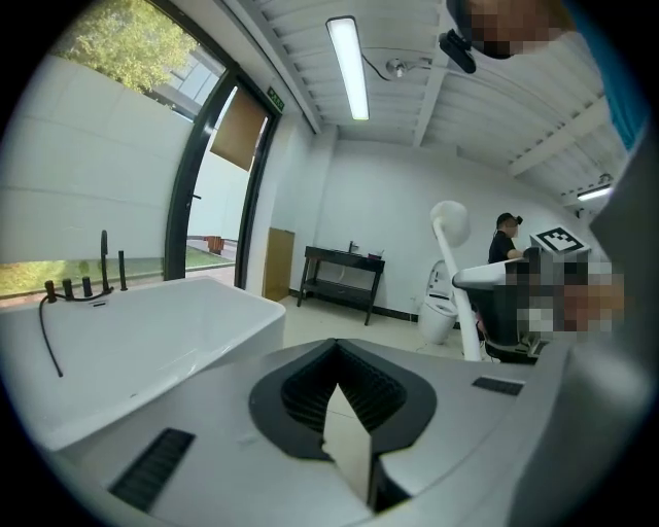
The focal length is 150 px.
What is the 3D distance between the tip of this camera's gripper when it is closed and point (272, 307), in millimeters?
800

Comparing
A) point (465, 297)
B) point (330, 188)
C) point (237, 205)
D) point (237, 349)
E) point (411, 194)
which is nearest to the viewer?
point (465, 297)

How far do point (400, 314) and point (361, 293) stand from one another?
76.7 cm

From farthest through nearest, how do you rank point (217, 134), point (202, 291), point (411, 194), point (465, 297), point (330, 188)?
point (330, 188)
point (411, 194)
point (217, 134)
point (202, 291)
point (465, 297)

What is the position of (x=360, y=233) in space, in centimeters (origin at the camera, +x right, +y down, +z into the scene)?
(42.3, -40.6, 229.5)

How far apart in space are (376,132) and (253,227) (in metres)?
2.46

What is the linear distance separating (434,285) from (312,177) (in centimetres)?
242.1

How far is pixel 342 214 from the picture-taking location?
2.35m

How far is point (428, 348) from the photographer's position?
4.814 feet

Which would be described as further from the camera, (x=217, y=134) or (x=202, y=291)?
(x=217, y=134)

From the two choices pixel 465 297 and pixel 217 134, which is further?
pixel 217 134

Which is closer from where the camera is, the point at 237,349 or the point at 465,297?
the point at 465,297

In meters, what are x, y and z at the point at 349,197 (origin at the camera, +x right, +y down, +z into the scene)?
(0.260, -0.977, 2.299)

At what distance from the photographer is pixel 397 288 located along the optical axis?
220.6 centimetres

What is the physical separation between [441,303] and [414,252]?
31.19 inches

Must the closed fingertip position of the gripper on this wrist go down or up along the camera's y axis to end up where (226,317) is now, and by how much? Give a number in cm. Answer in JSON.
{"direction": "down", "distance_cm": 32.2}

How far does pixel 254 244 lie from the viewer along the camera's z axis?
1847mm

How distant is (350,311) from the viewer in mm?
2283

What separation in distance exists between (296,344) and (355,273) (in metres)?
1.35

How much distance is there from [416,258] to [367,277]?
0.78 m

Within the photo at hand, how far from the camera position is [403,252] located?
2151mm

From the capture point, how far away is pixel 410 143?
2.00 m

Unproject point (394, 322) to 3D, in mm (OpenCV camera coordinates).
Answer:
(901, 912, 2078)

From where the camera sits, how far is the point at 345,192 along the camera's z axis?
231.0cm

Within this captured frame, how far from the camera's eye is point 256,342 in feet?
1.77

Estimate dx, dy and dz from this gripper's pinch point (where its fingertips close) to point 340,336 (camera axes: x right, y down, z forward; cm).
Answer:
(7.3, 76.8, 146.4)

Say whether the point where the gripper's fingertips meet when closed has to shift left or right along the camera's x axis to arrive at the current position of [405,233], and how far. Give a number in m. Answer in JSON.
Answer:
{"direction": "right", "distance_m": 1.045}
